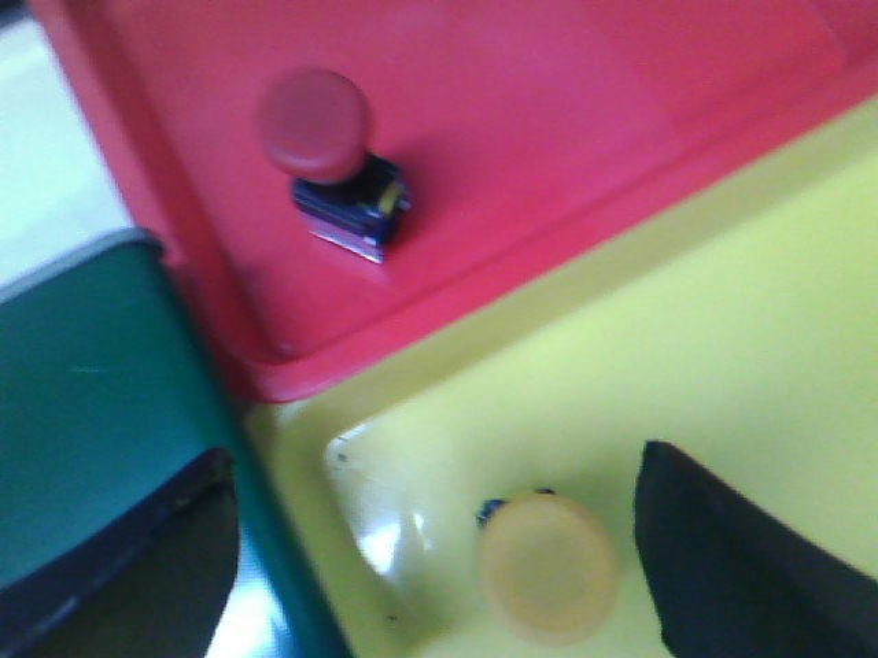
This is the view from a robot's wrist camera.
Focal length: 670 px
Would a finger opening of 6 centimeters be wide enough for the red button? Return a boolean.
True
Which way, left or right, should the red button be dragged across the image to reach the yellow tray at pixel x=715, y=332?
Right
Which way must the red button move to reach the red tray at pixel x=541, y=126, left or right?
Right
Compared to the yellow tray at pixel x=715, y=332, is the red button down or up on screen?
Up
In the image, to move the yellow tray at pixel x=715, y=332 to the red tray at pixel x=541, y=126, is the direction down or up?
Up
